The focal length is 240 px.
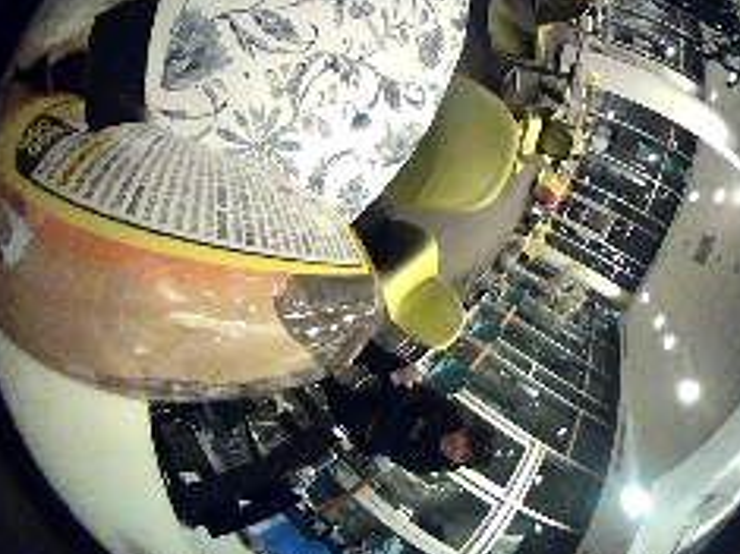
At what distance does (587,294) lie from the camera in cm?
341.5

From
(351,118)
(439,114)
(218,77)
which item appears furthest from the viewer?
(439,114)

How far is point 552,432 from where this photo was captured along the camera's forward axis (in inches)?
107.83

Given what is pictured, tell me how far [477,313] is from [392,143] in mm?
3423

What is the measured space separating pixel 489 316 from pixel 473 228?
2.026m

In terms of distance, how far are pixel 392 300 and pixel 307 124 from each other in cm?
135.6

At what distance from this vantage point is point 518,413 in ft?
10.147

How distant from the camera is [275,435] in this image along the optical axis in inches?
49.81

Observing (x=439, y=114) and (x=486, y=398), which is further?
(x=486, y=398)

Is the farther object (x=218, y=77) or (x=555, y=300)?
(x=555, y=300)

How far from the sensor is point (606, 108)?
1956 millimetres

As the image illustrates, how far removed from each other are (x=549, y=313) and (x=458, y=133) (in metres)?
4.568

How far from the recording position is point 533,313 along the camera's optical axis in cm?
388.4

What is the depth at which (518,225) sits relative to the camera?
347.8cm

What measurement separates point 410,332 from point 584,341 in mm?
3984

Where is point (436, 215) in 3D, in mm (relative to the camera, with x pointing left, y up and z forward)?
(-544, 502, 1862)

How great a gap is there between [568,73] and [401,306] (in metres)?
2.711

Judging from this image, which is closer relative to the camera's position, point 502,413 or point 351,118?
point 351,118

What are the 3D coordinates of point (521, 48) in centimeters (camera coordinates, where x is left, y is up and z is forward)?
(-135.7, 208.7, 125.6)

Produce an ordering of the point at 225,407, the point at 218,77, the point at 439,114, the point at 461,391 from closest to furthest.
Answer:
the point at 218,77 → the point at 439,114 → the point at 225,407 → the point at 461,391

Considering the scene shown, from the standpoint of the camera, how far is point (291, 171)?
0.963 ft

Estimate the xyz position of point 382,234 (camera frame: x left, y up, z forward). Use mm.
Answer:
(-89, 308, 1713)

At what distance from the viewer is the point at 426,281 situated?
68.23 inches
